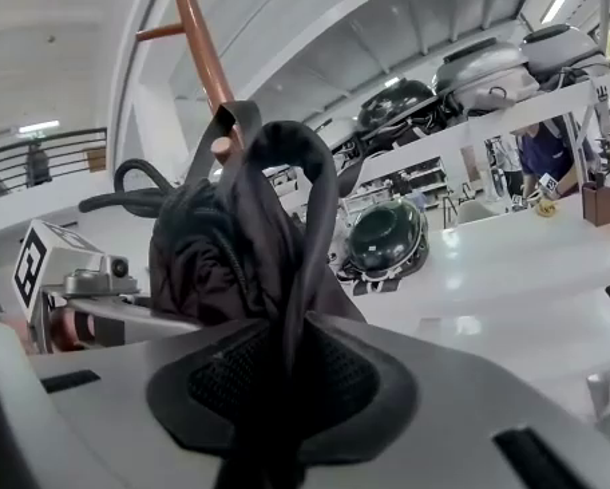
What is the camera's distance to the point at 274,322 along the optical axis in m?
0.107

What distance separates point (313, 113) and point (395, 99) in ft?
2.506

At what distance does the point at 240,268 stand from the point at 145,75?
1808 mm

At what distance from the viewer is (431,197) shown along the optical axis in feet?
15.552

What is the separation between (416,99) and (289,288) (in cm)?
65.7

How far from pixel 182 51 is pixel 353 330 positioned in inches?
69.63

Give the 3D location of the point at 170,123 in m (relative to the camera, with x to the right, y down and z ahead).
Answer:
(-0.985, -0.867, 1.135)

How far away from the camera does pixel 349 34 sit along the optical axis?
0.438 m

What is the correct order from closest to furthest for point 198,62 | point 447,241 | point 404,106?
point 198,62
point 404,106
point 447,241

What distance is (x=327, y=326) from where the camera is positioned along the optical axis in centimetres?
9.4

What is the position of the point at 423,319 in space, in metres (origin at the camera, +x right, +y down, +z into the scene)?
(0.358, 0.233, 0.573)

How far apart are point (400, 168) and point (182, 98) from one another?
2424 millimetres

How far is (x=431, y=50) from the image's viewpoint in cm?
63.5

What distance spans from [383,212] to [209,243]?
81.7cm

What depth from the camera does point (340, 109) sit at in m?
1.029

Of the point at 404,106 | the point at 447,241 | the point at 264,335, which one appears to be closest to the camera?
the point at 264,335

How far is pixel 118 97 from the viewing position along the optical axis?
3.742ft

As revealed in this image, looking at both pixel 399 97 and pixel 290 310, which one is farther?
pixel 399 97

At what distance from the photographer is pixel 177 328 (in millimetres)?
113

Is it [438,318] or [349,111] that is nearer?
[438,318]

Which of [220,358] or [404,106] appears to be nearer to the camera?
[220,358]

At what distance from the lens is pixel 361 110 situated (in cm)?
62.2

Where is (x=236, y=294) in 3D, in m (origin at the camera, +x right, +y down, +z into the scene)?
(-0.040, 0.030, 0.116)
